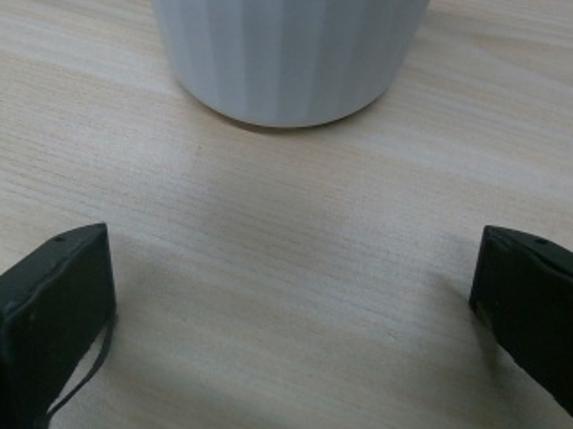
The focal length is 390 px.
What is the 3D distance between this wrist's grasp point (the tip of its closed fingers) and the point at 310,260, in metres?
0.017

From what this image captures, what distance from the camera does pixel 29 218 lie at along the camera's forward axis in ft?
0.412

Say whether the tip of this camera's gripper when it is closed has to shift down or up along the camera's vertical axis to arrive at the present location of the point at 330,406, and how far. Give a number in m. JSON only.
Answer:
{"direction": "down", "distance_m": 0.046}

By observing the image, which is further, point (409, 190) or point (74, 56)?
point (74, 56)

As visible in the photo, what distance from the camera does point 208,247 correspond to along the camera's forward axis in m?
0.125

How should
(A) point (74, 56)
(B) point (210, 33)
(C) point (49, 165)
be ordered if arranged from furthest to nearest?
1. (A) point (74, 56)
2. (C) point (49, 165)
3. (B) point (210, 33)

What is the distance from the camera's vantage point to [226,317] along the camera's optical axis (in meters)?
0.116

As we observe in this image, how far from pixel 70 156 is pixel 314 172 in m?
0.090

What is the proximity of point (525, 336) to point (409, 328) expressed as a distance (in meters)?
0.039

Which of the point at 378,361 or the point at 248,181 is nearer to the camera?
the point at 378,361

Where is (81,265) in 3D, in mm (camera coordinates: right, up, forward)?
(-40, -10, 73)

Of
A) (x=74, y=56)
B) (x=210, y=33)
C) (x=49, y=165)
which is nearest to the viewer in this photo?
(x=210, y=33)

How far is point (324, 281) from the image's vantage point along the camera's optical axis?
12.3cm

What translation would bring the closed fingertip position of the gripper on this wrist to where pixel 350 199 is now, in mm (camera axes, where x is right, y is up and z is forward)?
(22, 12, 24)

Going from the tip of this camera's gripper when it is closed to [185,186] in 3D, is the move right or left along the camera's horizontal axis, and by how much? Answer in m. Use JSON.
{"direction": "left", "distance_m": 0.036}

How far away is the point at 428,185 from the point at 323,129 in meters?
0.043

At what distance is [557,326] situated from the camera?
0.074 metres

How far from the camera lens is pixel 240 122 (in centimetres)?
15.0

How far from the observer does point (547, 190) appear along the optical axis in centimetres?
14.4

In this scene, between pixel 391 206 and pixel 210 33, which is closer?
pixel 210 33

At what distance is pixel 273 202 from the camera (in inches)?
5.30

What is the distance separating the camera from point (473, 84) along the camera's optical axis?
165 millimetres

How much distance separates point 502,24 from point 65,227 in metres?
0.203

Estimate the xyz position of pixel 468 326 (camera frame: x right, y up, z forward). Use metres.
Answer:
(0.054, -0.033, 0.120)

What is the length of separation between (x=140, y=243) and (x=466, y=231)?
108mm

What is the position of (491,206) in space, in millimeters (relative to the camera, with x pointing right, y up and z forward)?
(70, 3, 140)

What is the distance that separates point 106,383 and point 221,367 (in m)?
0.032
